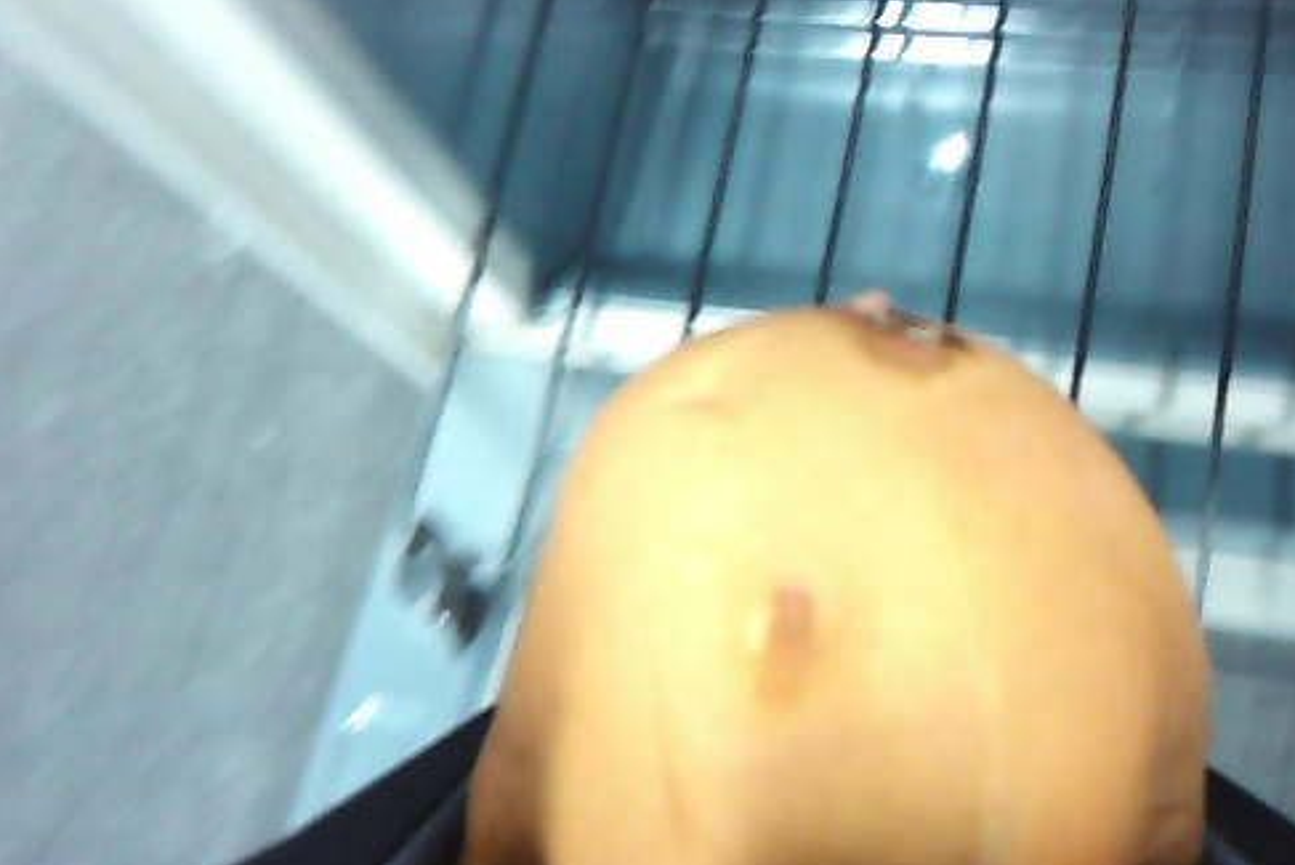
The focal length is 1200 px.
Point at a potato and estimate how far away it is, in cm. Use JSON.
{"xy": [836, 725], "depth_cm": 7.6}
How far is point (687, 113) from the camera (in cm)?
28.4
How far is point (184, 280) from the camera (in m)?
0.34
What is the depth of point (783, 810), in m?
0.07
